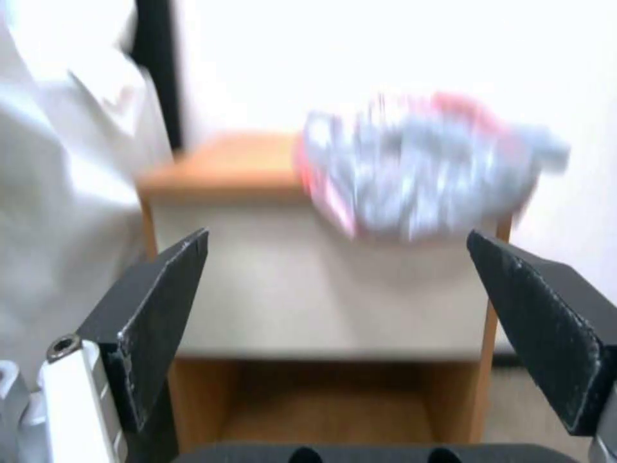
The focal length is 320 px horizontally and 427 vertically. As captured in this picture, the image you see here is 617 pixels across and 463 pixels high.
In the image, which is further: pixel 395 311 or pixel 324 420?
pixel 324 420

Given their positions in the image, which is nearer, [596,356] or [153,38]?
[596,356]

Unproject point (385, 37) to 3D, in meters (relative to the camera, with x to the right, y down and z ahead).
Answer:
(0.144, -0.271, 0.583)

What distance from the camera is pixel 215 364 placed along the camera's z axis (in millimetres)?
517

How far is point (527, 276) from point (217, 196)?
0.27 m

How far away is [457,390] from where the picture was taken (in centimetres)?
42.8

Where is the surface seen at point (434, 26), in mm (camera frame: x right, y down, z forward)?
(232, -284, 574)

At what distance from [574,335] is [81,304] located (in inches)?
15.19

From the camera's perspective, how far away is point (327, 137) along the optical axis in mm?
366

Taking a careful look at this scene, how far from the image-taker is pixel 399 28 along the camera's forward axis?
578mm

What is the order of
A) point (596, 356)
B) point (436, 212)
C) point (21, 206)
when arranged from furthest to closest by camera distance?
point (436, 212) → point (21, 206) → point (596, 356)

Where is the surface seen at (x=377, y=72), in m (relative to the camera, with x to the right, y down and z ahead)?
(0.131, -0.229, 0.599)

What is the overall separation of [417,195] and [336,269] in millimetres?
113

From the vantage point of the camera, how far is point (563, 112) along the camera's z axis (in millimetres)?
599

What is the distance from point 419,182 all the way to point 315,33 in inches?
16.47

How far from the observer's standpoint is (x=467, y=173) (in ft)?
0.84

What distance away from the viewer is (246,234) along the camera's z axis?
328mm

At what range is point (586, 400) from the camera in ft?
0.23

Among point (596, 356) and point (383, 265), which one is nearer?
point (596, 356)

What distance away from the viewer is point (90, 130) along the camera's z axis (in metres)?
0.36

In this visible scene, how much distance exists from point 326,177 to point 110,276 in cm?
27.2

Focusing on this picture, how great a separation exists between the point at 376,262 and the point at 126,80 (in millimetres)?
357

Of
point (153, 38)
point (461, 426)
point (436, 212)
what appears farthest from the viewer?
point (153, 38)
